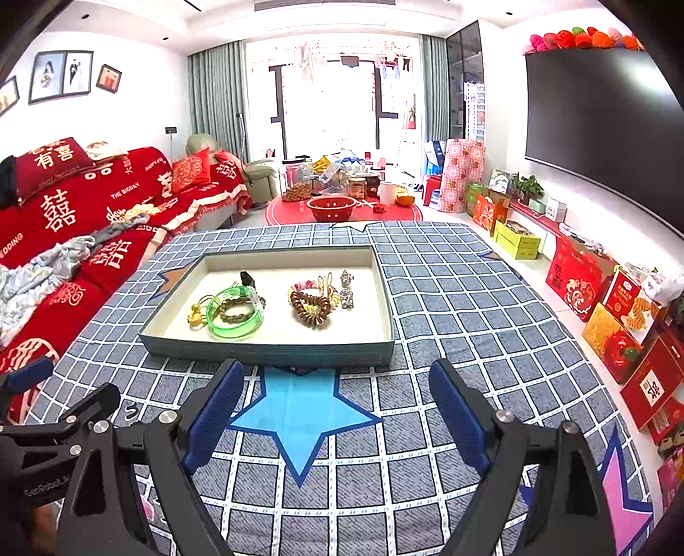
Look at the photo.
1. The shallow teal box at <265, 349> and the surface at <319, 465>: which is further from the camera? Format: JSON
{"answer": "shallow teal box at <265, 349>"}
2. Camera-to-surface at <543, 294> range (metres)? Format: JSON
{"answer_m": 1.25}
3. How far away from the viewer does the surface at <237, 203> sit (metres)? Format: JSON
{"answer_m": 2.26}
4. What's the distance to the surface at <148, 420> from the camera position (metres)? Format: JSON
{"answer_m": 0.19}
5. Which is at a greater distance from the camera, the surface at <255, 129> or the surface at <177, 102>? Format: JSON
{"answer": "surface at <255, 129>"}
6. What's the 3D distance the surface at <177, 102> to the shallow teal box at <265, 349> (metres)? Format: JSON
{"answer_m": 3.62}
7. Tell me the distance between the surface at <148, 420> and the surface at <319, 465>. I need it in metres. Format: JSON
{"answer_m": 0.17}
